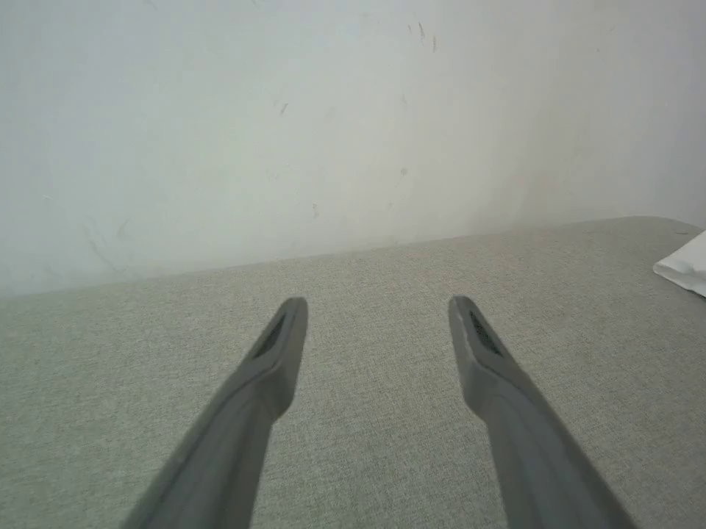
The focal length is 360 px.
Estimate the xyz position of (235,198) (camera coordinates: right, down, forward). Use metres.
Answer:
(-0.139, -0.079, 0.448)

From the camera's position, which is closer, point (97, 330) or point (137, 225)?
point (97, 330)

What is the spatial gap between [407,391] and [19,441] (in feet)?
0.667

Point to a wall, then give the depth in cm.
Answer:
(291,109), 40.5 cm

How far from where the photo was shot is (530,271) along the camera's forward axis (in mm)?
320

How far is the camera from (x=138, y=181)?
0.411m

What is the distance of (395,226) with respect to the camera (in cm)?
52.7

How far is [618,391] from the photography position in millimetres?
203

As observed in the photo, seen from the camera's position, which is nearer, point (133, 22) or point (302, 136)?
point (133, 22)

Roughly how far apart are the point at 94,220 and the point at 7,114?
0.124 m

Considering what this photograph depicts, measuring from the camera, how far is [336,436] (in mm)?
189

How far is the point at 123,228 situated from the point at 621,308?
0.514 metres

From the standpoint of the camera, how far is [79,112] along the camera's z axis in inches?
14.19

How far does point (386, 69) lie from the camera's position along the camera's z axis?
0.403 meters

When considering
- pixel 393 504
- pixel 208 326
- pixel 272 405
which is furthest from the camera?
pixel 208 326

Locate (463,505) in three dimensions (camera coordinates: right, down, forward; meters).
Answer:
(0.049, 0.108, 0.158)

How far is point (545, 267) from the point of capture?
0.324 metres

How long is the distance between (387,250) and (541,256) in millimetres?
154
